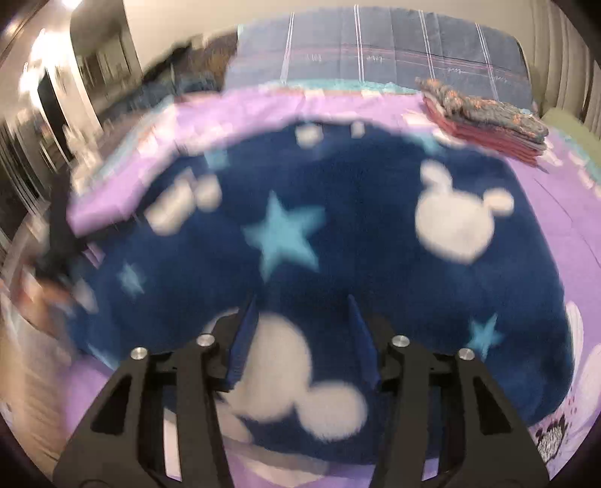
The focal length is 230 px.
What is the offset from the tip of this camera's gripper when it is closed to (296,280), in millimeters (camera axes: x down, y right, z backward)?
(-12, -4, -7)

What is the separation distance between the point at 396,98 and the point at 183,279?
0.78 metres

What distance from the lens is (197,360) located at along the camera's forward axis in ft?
0.21

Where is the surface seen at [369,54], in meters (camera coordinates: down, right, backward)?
(-0.775, 0.288, -0.705)

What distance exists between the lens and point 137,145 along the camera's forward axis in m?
0.57

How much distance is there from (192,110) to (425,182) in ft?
2.52

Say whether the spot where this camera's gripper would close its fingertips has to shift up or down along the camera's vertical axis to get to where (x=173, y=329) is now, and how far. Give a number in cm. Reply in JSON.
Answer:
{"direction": "down", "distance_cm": 2.3}

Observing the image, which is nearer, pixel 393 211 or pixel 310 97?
pixel 393 211

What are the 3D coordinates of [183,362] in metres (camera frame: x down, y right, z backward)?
(0.042, -0.040, -0.063)

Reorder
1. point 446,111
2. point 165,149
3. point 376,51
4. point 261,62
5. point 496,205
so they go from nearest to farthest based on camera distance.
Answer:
point 496,205 → point 446,111 → point 165,149 → point 376,51 → point 261,62

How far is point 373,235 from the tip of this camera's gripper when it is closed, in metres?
0.06

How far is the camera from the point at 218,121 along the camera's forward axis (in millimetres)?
593

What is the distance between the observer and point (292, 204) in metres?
0.17

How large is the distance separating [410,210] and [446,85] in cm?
98.1

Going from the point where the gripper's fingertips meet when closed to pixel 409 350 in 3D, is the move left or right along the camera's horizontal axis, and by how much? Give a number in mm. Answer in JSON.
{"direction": "right", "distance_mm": 38}

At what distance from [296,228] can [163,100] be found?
1.15 m

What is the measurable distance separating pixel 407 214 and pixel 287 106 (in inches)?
26.38

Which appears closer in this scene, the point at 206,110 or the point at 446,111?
the point at 446,111

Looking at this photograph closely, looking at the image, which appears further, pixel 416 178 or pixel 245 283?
pixel 416 178

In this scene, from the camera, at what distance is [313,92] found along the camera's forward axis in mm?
718

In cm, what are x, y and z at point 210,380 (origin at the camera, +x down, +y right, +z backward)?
(4.6, -3.0, -6.2)

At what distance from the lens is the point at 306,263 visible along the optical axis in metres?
0.14

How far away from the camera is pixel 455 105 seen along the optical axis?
0.26 m

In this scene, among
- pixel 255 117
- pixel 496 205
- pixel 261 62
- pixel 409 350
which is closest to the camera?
pixel 409 350

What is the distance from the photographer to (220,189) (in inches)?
8.04

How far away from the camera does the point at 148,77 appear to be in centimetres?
98.3

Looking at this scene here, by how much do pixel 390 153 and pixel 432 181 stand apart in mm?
47
